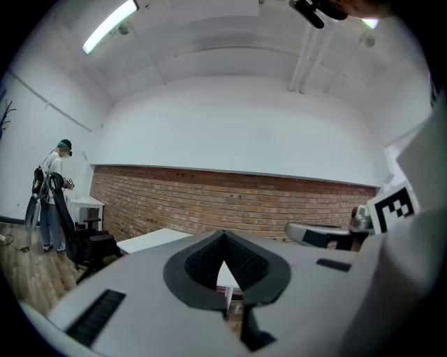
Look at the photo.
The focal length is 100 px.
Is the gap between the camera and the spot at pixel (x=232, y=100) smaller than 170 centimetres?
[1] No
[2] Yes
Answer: [2] Yes
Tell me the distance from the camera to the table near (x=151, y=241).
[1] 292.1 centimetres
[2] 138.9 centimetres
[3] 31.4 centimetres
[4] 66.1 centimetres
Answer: [4] 66.1 centimetres
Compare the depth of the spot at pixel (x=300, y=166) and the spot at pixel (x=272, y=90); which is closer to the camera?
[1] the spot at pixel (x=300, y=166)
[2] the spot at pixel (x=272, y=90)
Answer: [1] the spot at pixel (x=300, y=166)
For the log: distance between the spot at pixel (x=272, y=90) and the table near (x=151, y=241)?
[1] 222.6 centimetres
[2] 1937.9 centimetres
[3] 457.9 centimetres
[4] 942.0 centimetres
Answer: [1] 222.6 centimetres
